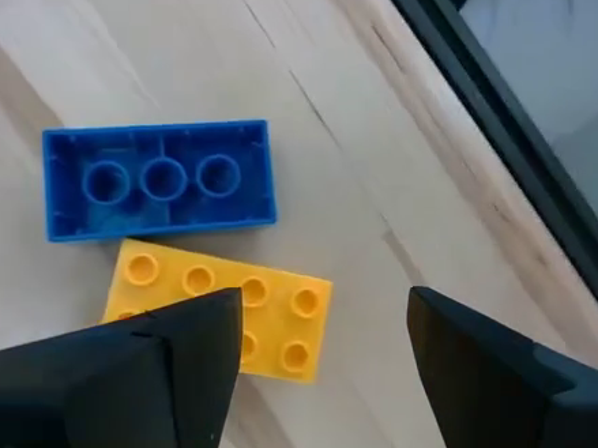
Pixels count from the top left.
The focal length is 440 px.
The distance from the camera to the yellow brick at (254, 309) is 0.13 meters.
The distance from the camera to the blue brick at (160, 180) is 0.13 meters.
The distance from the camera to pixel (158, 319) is 0.08 meters.
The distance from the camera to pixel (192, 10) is 0.15 meters.
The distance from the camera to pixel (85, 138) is 0.12 meters.
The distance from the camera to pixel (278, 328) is 0.13 meters.
